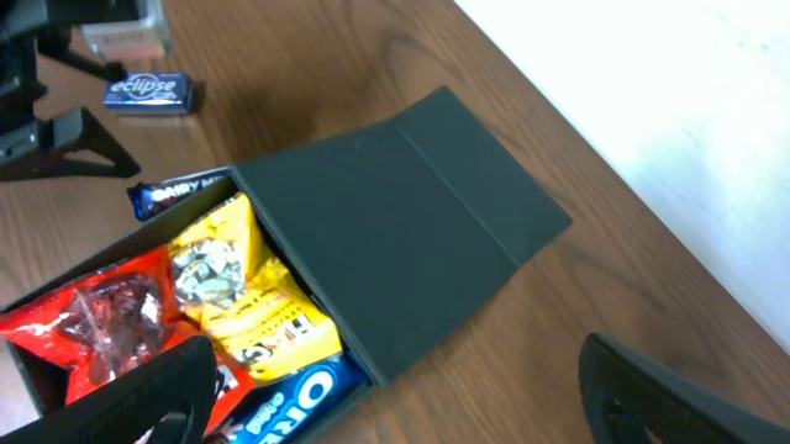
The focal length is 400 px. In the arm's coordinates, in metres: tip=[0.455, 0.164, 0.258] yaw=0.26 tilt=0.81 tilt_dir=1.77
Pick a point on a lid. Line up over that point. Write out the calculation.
Lid: pixel (407, 215)
Where the gripper would land: (373, 374)
Offset right in the picture ≈ 0.029 m
Offset up in the picture ≈ 0.137 m
Picture right, in the arm's axes = (cos(yaw), sin(yaw)) = (cos(0.26), sin(0.26)) = (0.966, 0.257)
Picture up, in the arm's axes = (-sin(yaw), cos(yaw)) = (-0.257, 0.966)
Move = offset right × picture right + offset up × picture up = 0.029 × (0.966, 0.257) + 0.137 × (-0.257, 0.966) = (-0.007, 0.140) m
Target = tip + move = (0.455, 0.164) + (-0.007, 0.140) = (0.448, 0.304) m
Distance to move = √((-0.007)² + 0.140²) = 0.140 m
Lined up before moving (within 0.02 m)? 0.140 ≥ 0.02, so no
